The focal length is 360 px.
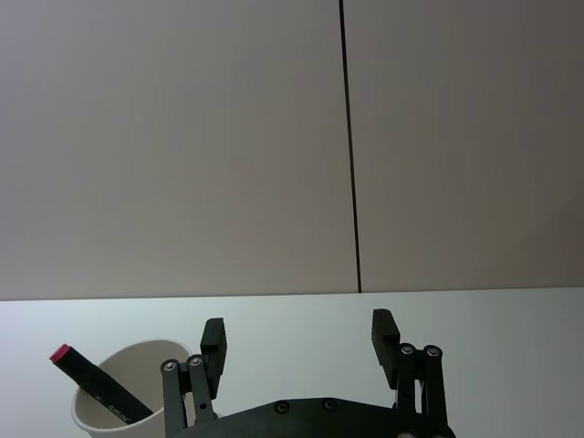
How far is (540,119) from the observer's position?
1.274ft

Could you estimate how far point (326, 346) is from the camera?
0.439 meters

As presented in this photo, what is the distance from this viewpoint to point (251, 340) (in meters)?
0.464

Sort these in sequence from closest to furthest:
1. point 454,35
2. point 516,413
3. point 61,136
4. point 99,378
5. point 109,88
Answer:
point 99,378 → point 516,413 → point 454,35 → point 109,88 → point 61,136

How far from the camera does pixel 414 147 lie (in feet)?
1.388

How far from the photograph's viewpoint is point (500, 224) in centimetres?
44.7

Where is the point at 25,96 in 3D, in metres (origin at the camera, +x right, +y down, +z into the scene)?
(-0.344, -0.160, 0.462)

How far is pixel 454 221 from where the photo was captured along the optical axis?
0.454 meters

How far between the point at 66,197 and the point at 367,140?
434 mm

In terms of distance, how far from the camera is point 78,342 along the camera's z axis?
19.79 inches

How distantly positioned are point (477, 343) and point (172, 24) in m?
0.505

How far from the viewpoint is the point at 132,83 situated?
43.8 centimetres

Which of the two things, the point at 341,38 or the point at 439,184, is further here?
the point at 439,184

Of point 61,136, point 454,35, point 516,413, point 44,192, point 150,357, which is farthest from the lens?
point 44,192

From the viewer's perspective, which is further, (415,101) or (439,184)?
(439,184)

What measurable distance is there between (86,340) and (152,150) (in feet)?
0.940

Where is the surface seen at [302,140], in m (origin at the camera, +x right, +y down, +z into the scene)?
(0.015, -0.097, 0.440)

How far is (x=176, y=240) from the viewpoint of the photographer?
1.731 feet

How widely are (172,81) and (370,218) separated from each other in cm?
29.9

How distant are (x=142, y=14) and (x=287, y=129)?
0.681 feet

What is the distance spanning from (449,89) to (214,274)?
15.60 inches

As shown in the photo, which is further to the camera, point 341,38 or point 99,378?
point 341,38

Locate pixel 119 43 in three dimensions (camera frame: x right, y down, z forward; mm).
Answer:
(-201, -207, 419)
